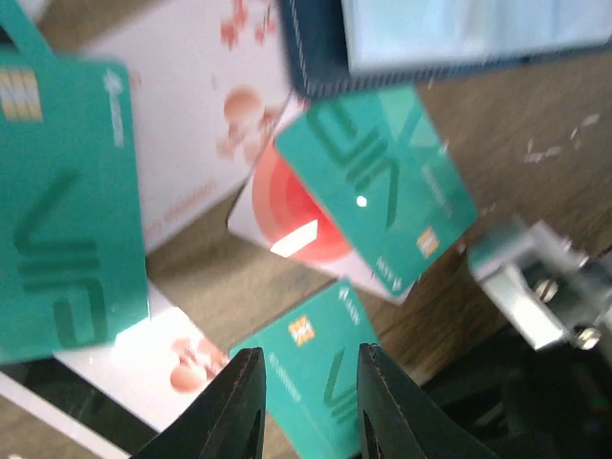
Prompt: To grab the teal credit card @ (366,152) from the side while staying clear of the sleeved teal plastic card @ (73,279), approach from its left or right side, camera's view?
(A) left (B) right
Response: (B) right

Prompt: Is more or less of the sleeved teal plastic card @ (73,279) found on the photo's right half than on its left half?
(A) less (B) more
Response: (A) less

